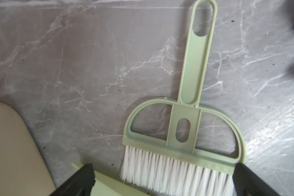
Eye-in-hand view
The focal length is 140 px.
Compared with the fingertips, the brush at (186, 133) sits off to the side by 2.2 cm to the right.
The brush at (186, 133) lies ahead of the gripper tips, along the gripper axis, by 4.1 cm.
